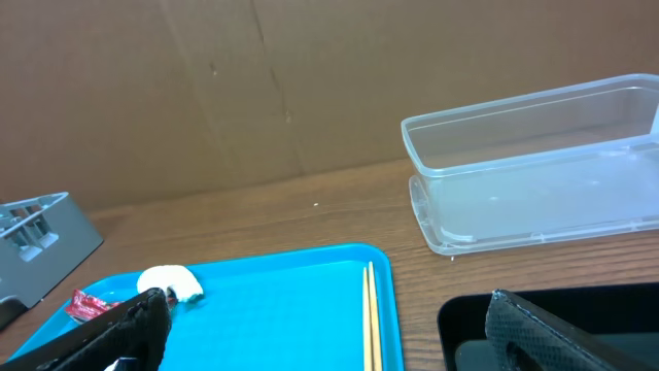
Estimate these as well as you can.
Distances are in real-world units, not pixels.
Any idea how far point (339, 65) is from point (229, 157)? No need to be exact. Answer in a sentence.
Point (339, 65) and point (229, 157) are 0.28 metres apart.

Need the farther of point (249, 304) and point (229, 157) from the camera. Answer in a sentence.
Of the two, point (249, 304) and point (229, 157), the farther is point (229, 157).

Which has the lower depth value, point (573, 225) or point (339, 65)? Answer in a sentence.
Between point (573, 225) and point (339, 65), the lens is nearest to point (573, 225).

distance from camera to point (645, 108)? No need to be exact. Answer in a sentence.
The distance from the camera to point (645, 108) comes out to 0.42 metres.

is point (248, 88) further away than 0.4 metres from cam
Yes.

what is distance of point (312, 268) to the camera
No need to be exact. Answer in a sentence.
The photo places point (312, 268) at a depth of 0.40 metres.

